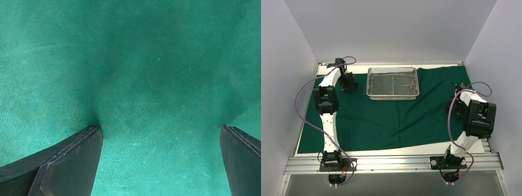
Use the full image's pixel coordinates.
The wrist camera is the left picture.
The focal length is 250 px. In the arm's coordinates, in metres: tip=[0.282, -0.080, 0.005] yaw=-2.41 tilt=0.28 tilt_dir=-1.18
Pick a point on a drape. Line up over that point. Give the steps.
Drape: pixel (162, 73)
Going straight down, the gripper lands at: (155, 128)
Gap right in the image ≈ 0.004 m
Gap up in the image ≈ 0.038 m
Image right, in the arm's axes = (cos(yaw), sin(yaw)) = (cos(-2.41), sin(-2.41)) = (-0.744, -0.668)
Image up, in the arm's axes = (-sin(yaw), cos(yaw)) = (0.668, -0.744)
Move = gap right × image right + gap up × image up = 0.004 × (-0.744, -0.668) + 0.038 × (0.668, -0.744) = (0.022, -0.031) m
Target = tip + move = (0.282, -0.080) + (0.022, -0.031) = (0.304, -0.111) m
Distance to move = √(0.022² + (-0.031)²) = 0.038 m
Lined up to begin with (within 0.02 m)? 0.038 ≥ 0.02, so no
